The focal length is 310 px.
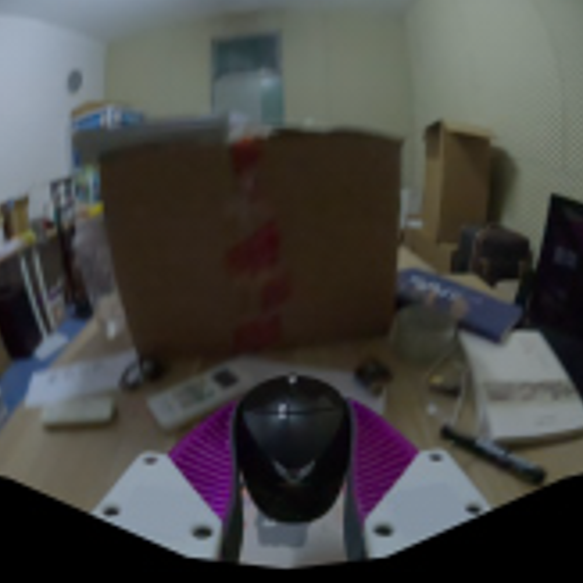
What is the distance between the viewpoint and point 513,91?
1.30m

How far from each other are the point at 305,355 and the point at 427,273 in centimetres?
41.0

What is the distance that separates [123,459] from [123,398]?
113mm

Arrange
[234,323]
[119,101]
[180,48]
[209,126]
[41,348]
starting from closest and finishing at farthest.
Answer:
[209,126]
[234,323]
[41,348]
[180,48]
[119,101]

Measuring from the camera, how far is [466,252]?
5.404 ft

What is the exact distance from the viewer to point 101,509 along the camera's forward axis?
0.196ft

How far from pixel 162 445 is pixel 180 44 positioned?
4.38 metres

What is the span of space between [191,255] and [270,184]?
0.14 m

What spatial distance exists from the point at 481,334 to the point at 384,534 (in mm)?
471

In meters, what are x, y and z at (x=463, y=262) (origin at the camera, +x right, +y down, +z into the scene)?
(1.044, -0.169, 1.694)

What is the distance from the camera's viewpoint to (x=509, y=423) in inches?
10.50

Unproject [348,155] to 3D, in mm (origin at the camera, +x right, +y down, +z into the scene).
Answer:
(76, -178, 379)

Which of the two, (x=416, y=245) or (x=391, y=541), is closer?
(x=391, y=541)

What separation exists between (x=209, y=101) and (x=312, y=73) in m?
1.30

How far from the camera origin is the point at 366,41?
9.285 ft

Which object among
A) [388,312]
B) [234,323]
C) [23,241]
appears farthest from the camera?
[23,241]

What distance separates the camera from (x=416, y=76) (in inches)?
110.51

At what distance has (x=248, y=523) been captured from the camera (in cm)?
21.5

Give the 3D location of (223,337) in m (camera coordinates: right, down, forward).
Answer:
(-0.100, 0.069, 0.454)

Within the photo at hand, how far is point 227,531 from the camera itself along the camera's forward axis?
0.214 ft

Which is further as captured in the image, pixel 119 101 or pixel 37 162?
pixel 119 101

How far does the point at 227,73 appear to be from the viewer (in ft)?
10.02

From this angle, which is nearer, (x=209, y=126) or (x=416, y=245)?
(x=209, y=126)
